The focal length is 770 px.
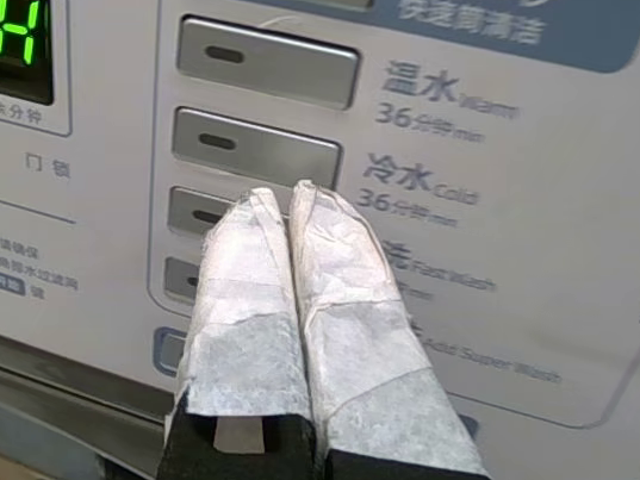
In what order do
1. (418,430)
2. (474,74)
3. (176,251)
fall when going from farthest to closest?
1. (176,251)
2. (474,74)
3. (418,430)

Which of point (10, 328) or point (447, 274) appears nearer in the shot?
point (447, 274)

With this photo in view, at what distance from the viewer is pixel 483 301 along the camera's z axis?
14.3 cm

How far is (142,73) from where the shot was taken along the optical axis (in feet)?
0.435

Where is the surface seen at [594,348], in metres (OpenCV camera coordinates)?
(0.047, 0.019, 0.143)

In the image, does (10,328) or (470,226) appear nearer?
(470,226)

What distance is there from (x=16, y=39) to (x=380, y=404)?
94mm

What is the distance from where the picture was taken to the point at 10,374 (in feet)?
0.604

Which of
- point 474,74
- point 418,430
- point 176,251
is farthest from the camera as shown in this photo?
point 176,251

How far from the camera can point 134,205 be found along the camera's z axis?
14.8cm

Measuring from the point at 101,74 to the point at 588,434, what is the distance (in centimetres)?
11.3

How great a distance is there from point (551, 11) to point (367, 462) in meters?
0.070

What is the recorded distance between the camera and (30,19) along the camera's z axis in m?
0.132

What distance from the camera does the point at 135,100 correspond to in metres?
0.136

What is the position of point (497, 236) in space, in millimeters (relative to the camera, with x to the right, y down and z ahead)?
(29, -1, 136)

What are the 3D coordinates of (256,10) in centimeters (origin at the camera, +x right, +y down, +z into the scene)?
(-1.0, -3.7, 12.3)

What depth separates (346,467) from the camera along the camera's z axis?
0.082 metres

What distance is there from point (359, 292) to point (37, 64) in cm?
7.5

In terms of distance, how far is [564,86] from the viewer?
0.394 ft

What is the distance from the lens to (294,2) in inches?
4.76

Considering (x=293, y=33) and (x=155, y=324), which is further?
(x=155, y=324)

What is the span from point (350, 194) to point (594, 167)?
39mm

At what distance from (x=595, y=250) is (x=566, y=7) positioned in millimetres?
41
